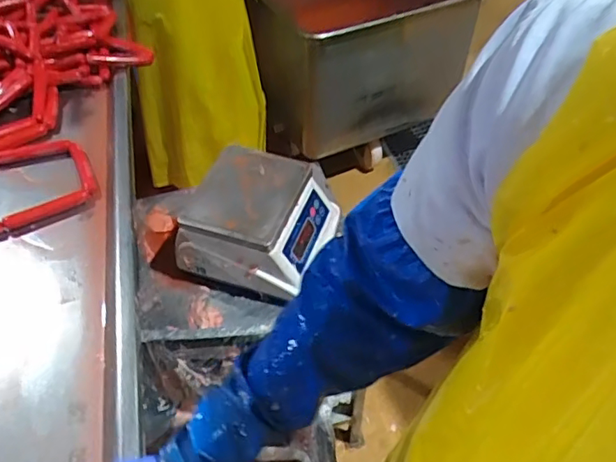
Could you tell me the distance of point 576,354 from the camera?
0.253 meters

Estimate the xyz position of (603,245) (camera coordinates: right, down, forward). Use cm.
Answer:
(12.5, 0.6, 24.0)

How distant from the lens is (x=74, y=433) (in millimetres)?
683

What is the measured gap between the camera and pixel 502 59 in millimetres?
287

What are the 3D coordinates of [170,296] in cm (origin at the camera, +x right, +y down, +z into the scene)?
(-25.7, 12.2, 102.1)

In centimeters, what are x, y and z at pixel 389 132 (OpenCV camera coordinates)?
(29.9, -36.0, 204.2)

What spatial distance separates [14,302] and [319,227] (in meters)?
0.519

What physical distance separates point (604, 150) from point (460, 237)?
0.432 ft

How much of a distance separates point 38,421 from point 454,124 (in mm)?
653

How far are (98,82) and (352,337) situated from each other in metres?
0.934

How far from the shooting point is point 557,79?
258mm

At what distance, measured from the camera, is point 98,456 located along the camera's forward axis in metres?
0.651

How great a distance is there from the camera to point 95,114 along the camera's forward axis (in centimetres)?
114.1

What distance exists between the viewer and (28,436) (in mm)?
687

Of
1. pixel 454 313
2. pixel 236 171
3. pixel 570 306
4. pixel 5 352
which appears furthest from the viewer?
pixel 236 171

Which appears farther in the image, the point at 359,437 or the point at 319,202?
the point at 359,437

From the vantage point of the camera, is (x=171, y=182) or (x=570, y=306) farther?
(x=171, y=182)

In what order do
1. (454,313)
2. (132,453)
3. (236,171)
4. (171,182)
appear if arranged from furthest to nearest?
(171,182), (236,171), (132,453), (454,313)

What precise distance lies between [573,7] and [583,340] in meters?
0.153

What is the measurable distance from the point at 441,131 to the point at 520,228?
8.5 centimetres

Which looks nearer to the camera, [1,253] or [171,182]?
[1,253]

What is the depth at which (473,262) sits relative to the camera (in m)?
0.377

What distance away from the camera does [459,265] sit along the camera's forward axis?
1.255 ft
